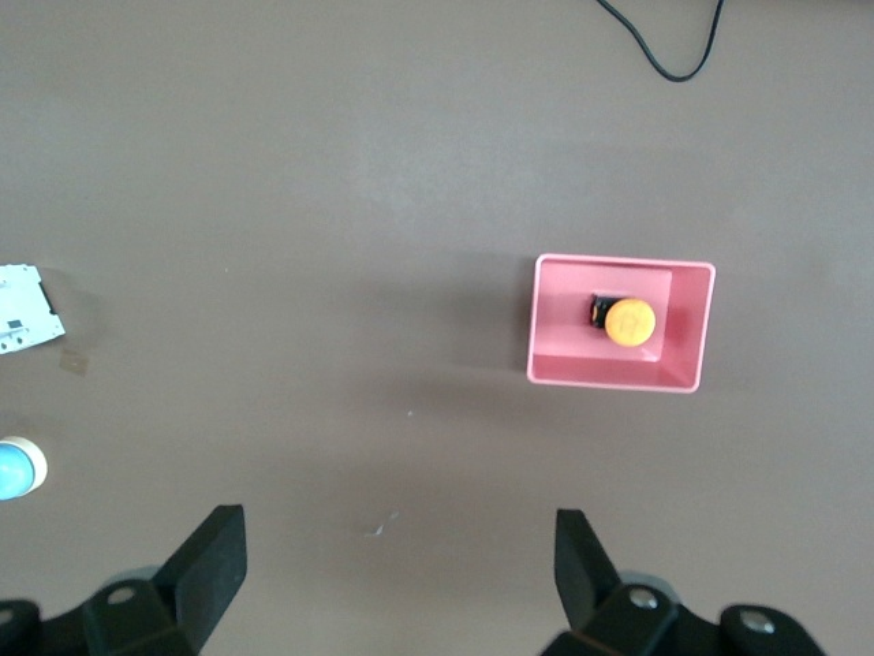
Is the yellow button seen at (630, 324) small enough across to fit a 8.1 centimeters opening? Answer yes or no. Yes.
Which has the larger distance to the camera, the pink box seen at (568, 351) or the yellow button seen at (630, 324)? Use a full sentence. Between the pink box seen at (568, 351) and the yellow button seen at (630, 324), the more distant from the lens is the pink box.
